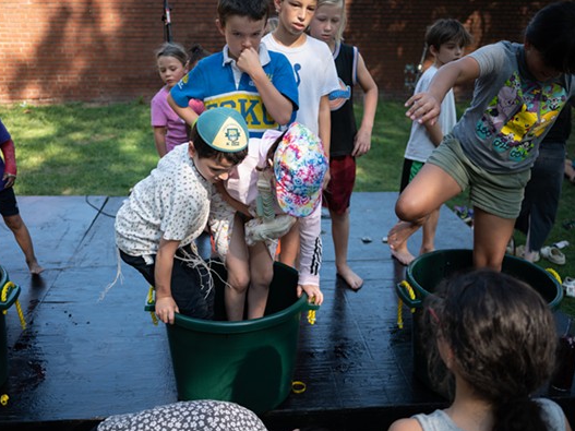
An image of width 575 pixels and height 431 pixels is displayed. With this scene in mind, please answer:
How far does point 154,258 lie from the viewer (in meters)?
2.16

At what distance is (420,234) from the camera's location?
4.14 meters

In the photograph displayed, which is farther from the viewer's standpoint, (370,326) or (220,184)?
(370,326)

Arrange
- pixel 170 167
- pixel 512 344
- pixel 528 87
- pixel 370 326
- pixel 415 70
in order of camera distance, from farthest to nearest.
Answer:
pixel 415 70, pixel 370 326, pixel 528 87, pixel 170 167, pixel 512 344

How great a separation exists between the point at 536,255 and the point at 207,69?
9.77 feet

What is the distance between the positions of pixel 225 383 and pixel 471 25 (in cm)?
970

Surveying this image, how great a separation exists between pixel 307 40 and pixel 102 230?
2.16 metres

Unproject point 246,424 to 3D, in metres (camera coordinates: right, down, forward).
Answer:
(-0.11, 0.54, 1.38)

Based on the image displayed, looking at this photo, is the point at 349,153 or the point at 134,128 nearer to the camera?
the point at 349,153

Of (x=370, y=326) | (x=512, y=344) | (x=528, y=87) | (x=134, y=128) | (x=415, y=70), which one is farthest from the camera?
(x=415, y=70)

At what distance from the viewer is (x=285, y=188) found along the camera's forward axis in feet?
6.13

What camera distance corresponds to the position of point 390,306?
309cm

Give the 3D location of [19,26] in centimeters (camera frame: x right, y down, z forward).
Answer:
(-450, -316, 884)

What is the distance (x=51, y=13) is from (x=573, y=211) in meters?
8.35

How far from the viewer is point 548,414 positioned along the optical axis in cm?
127

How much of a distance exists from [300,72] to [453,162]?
2.78 feet

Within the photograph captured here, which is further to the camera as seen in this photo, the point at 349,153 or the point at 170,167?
the point at 349,153

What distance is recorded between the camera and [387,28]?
9840 mm

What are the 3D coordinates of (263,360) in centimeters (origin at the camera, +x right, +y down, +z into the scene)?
(-9, 56, 208)

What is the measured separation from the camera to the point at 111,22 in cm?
911

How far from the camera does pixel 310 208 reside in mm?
1967

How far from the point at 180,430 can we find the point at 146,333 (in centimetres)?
152

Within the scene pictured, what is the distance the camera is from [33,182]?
5.84 m
